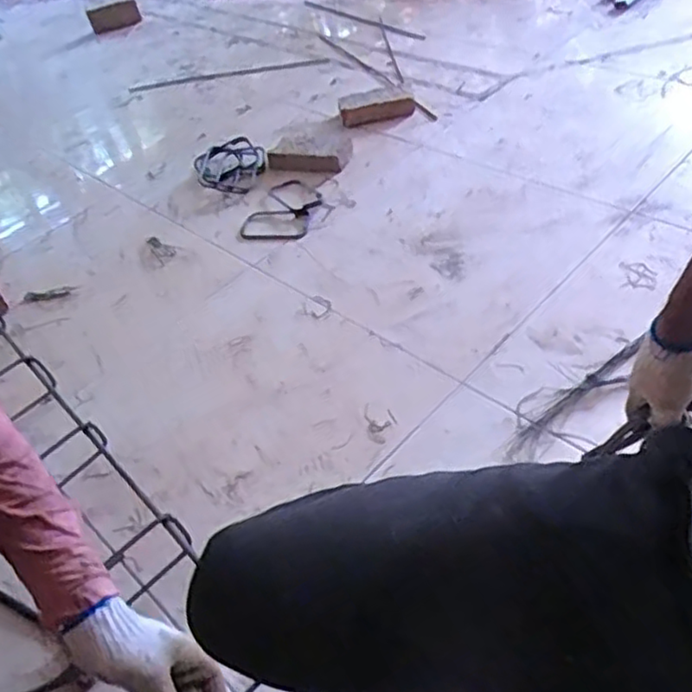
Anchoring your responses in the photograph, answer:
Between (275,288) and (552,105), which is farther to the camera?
(552,105)

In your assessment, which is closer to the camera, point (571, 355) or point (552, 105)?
point (571, 355)

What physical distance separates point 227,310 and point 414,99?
810 millimetres

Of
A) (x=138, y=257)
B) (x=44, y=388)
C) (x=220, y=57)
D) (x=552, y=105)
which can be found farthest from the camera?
(x=220, y=57)

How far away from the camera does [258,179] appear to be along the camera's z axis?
1453 mm

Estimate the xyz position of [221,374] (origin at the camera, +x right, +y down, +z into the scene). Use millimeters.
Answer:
(-196, 44, 1078)

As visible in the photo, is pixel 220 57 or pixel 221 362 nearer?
pixel 221 362

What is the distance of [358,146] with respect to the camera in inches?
59.17

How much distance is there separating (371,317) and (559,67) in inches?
38.25

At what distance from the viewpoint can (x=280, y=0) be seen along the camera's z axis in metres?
2.279

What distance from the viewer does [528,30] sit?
1858 mm

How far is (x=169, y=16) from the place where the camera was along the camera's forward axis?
2.036 meters

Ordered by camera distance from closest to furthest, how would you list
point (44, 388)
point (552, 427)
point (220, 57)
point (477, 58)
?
point (552, 427)
point (44, 388)
point (477, 58)
point (220, 57)

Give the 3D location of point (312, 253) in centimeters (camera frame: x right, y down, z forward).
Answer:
(-6.2, -17.3, 126.6)

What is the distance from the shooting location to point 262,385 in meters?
1.051

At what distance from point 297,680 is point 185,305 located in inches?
29.98

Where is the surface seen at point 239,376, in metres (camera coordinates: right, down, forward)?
(-0.168, 0.048, 1.070)

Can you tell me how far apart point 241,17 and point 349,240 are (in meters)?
1.250

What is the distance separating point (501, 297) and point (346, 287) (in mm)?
271

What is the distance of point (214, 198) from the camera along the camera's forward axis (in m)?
1.432

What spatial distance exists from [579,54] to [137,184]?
1138 millimetres

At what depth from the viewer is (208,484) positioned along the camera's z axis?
0.930m

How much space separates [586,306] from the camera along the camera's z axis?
41.99 inches
